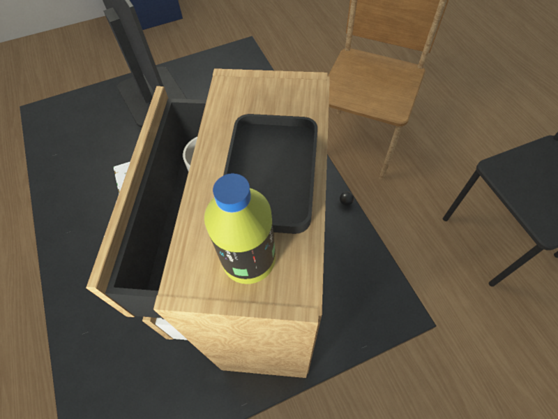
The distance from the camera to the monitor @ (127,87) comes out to 48.0 in.
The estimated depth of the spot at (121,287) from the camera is 19.3 in.
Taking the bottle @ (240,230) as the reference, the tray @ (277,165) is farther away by 6.6 in.
